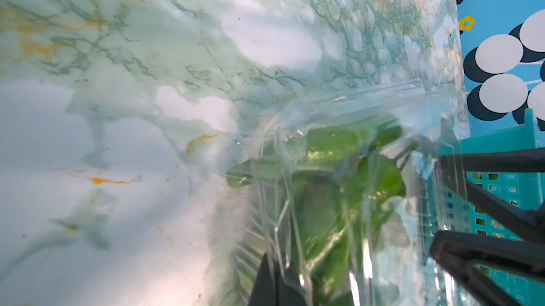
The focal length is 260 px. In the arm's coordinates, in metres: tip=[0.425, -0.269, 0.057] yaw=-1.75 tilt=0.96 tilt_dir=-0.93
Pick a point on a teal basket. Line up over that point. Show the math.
Teal basket: at (520, 135)
Going straight down, the gripper lands at: (211, 242)
Offset right in the image ≈ 0.260 m
Offset up in the image ≈ 0.060 m
Image right, in the arm's axes = (cos(yaw), sin(yaw)) = (cos(-1.75), sin(-1.75)) = (-0.178, -0.984)
Image up, in the arm's axes = (-sin(yaw), cos(yaw)) = (0.984, -0.178)
Move = offset right × image right + offset up × image up = 0.260 × (-0.178, -0.984) + 0.060 × (0.984, -0.178) = (0.013, -0.267) m
Goal = tip + move = (0.425, -0.269) + (0.013, -0.267) = (0.438, -0.536) m
Length of the move = √(0.013² + (-0.267)²) = 0.267 m
Already lined up (within 0.02 m)? 0.267 ≥ 0.02, so no
